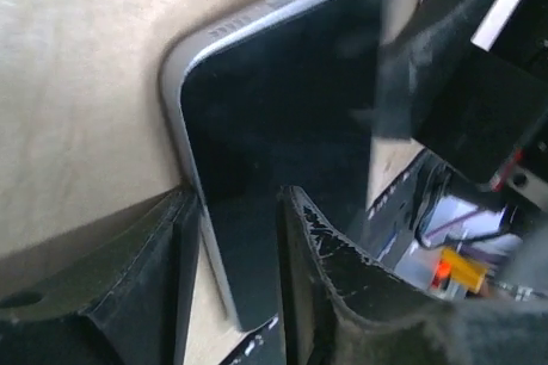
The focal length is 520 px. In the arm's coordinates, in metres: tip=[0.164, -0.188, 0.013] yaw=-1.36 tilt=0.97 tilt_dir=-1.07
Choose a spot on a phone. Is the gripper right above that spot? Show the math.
Phone: pixel (268, 75)
Going straight down, the gripper lands at: (223, 191)
Offset right in the image ≈ 0.016 m
Offset up in the image ≈ 0.032 m
Image right, in the arm's axes = (cos(yaw), sin(yaw)) = (cos(-1.36), sin(-1.36)) = (0.209, -0.978)
Image up, in the arm's axes = (-sin(yaw), cos(yaw)) = (0.978, 0.209)
Move = offset right · image right + offset up · image up = 0.016 · (0.209, -0.978) + 0.032 · (0.978, 0.209) = (0.035, -0.009) m
Goal = tip + move = (0.164, -0.188) + (0.035, -0.009) = (0.199, -0.197) m
Length of the move = √(0.035² + (-0.009)²) = 0.036 m
Lined up (within 0.02 m)? 0.036 ≥ 0.02, so no
